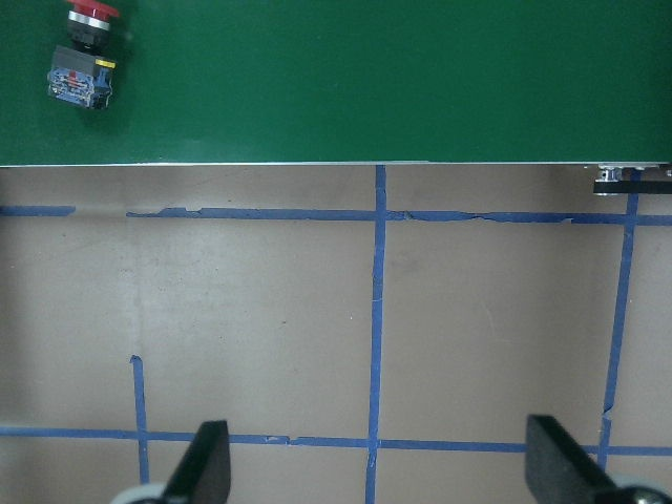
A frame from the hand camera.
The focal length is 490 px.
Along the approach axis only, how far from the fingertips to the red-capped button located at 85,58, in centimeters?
22.9
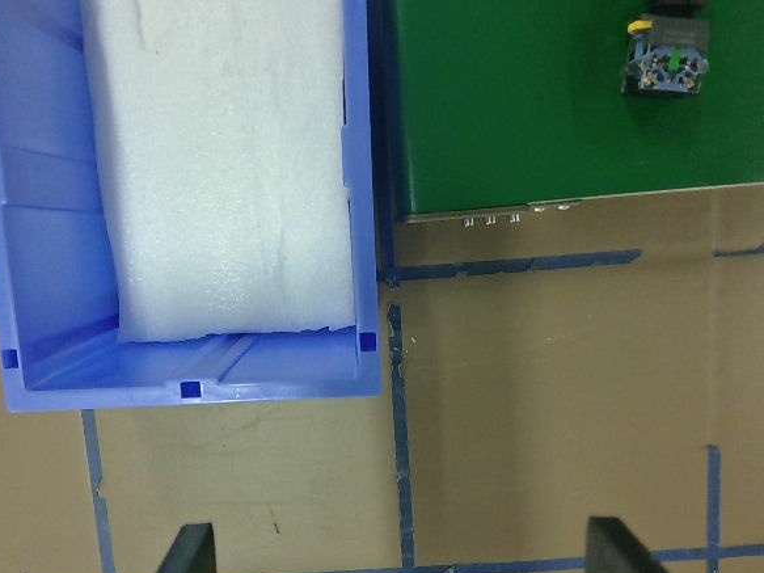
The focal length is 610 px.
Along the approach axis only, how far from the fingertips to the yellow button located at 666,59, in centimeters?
21.2
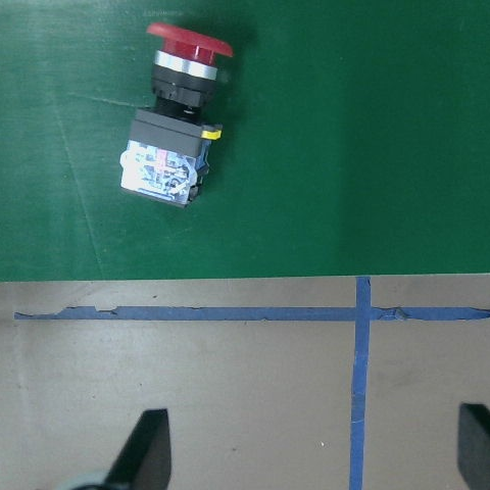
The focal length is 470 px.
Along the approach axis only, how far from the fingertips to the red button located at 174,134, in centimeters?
6.9
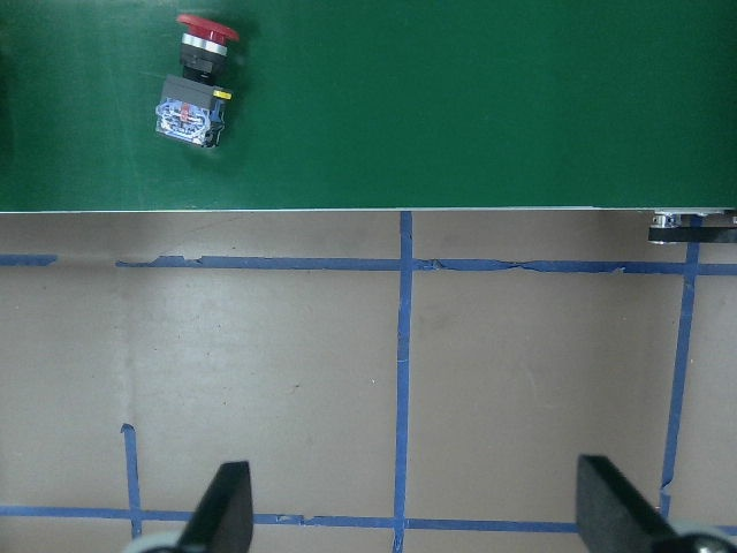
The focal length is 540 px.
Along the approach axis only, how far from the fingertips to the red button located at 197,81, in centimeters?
21.8
